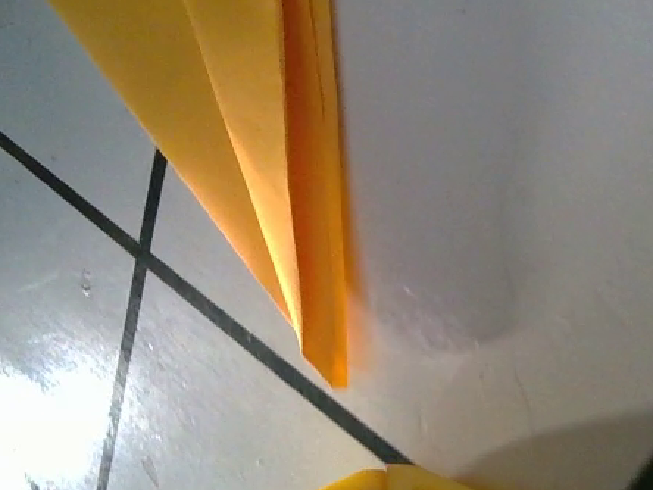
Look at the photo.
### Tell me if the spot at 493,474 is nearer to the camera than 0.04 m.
no

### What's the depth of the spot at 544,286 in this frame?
0.073 m

